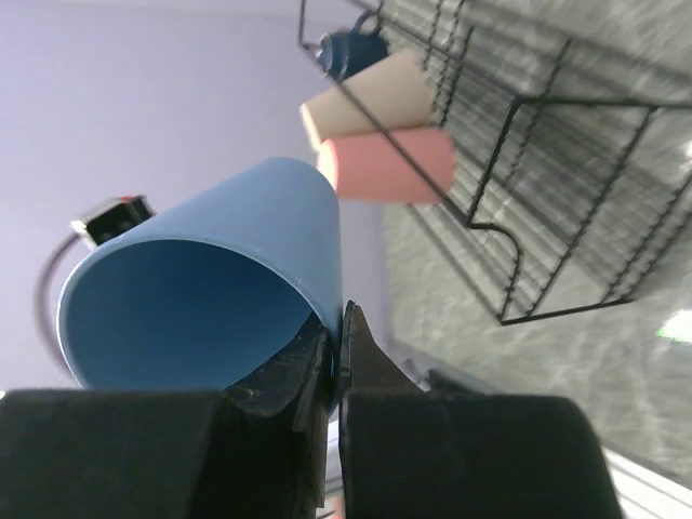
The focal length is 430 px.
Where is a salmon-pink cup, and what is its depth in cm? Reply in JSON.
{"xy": [363, 168], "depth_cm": 41.2}
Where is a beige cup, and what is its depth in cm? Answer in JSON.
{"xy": [393, 89], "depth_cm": 43.6}
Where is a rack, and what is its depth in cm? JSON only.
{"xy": [568, 202], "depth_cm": 48.7}
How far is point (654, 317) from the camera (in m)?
0.408
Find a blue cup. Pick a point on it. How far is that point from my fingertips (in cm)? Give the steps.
Where the fingertips would meet: at (338, 310), depth ≈ 14.9 cm
Blue cup: at (347, 53), depth ≈ 52.7 cm
Forward = object depth − fingertip depth = 52.7 − 14.9 = 37.8 cm
Right of the fingertips ≈ -0.2 cm
Down from the fingertips ≈ -27.3 cm
Distance = √(forward² + right² + down²) = √(37.8² + (-0.2)² + (-27.3)²) = 46.6 cm
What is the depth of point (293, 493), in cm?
6.7
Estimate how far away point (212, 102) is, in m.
0.845
